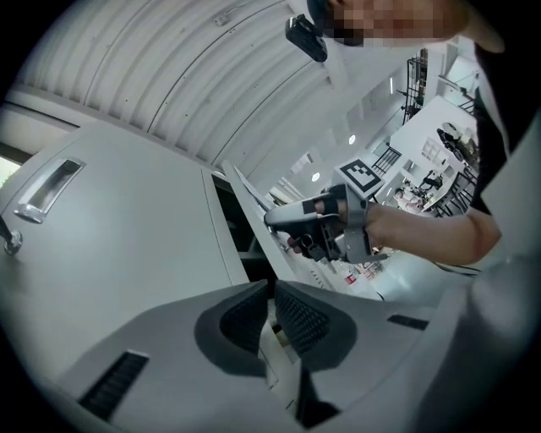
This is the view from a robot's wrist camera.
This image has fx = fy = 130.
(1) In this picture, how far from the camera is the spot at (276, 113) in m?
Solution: roughly 1.22 m
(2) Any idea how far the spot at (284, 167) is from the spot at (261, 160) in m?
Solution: roughly 0.33 m
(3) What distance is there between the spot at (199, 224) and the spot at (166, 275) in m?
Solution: roughly 0.09 m
